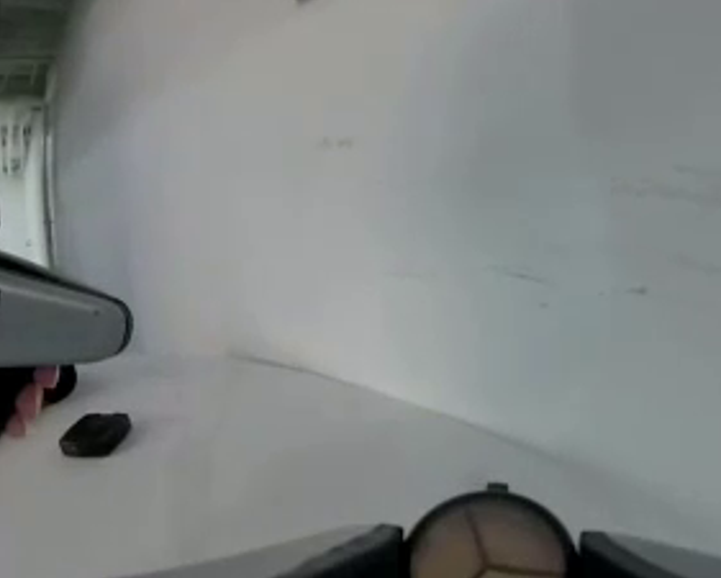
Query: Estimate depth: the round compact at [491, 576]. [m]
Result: ~0.078 metres
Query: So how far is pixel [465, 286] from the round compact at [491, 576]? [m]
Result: ~0.328 metres
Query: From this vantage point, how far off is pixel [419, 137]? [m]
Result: ~0.407 metres
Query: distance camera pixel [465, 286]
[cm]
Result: ~38.8 centimetres
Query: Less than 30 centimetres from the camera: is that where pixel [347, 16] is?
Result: no
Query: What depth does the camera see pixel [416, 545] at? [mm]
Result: ~89 millimetres
